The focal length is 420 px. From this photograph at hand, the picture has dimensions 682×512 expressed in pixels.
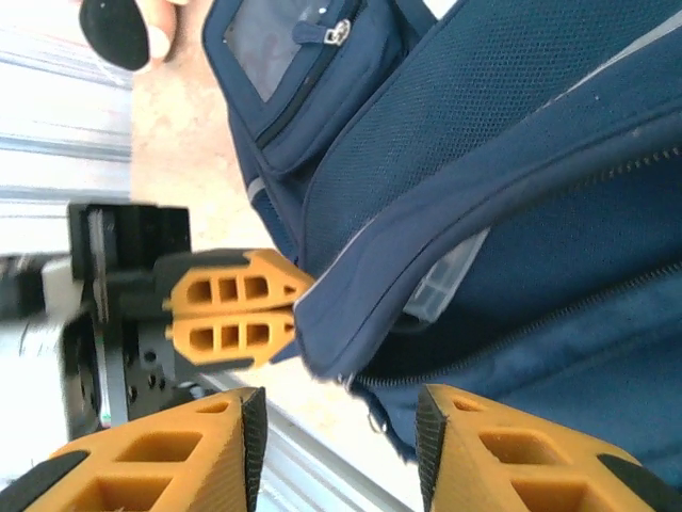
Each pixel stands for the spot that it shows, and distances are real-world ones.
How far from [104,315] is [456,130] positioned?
0.159 meters

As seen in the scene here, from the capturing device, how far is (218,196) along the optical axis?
0.466 meters

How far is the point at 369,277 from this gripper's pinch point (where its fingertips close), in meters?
0.055

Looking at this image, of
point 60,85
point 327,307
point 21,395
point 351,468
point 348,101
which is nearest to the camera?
point 21,395

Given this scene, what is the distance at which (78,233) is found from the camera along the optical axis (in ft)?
0.539

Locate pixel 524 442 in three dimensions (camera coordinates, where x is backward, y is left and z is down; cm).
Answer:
(-7.1, -3.1, 3.2)

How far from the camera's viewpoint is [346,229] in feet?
0.675

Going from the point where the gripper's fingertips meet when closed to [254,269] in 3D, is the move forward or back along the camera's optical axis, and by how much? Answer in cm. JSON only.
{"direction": "forward", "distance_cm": 8.4}

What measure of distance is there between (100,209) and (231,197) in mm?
279

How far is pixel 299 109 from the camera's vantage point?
25.2cm

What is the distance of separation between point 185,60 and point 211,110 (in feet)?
0.298

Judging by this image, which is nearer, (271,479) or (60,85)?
(271,479)

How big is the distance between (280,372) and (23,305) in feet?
0.982

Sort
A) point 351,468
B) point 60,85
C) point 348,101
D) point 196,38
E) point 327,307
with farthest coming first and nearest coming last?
1. point 60,85
2. point 196,38
3. point 351,468
4. point 348,101
5. point 327,307

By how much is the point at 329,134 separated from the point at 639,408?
18.7cm

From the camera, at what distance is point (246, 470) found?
0.258ft

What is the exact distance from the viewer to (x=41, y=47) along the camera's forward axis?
58.2 centimetres

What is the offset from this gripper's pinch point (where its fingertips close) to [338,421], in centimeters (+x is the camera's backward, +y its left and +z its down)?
(-26.0, 0.5, 10.6)

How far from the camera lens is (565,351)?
0.136 m

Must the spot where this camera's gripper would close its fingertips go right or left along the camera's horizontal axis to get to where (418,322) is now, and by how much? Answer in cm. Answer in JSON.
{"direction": "right", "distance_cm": 3.2}

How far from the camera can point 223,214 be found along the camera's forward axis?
0.461 m

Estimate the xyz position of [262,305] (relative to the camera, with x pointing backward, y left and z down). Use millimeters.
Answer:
(-175, 34, 21)

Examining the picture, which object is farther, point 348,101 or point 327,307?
point 348,101

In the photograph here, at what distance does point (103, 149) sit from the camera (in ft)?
2.179

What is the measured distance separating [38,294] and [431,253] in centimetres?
12.4

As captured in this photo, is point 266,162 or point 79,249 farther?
point 266,162

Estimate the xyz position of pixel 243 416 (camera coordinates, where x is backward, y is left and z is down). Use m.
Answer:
(-0.076, 0.018, 0.030)
